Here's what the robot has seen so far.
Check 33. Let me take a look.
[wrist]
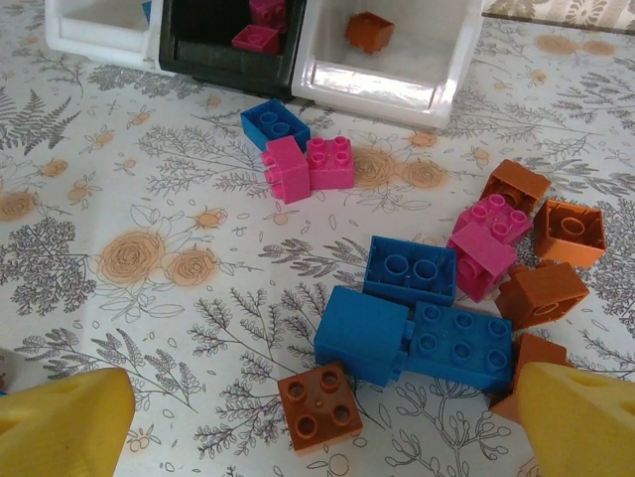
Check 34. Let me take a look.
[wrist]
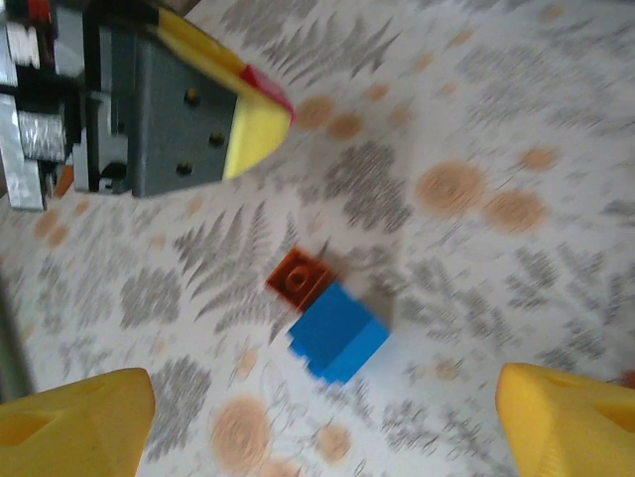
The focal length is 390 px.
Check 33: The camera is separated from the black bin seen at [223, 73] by 0.314 metres.
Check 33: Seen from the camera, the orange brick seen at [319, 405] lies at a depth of 0.173 metres.
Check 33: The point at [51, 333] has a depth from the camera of 0.216 metres.
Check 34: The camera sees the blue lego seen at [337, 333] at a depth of 0.194 metres.
